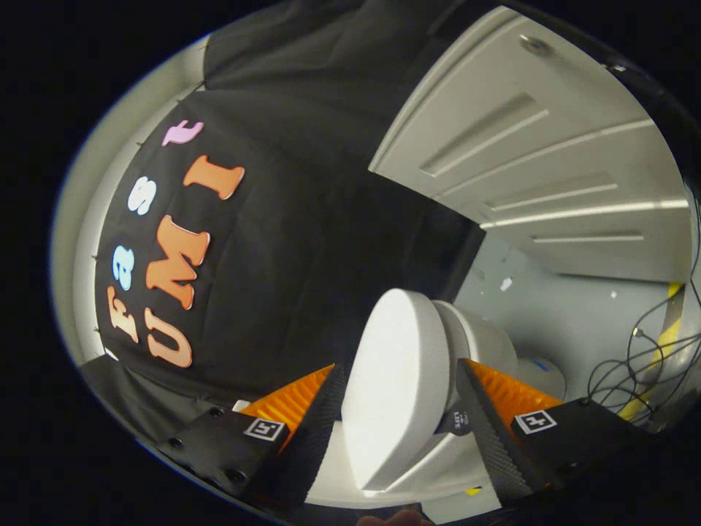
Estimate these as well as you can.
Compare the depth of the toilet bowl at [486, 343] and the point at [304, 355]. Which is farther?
point at [304, 355]
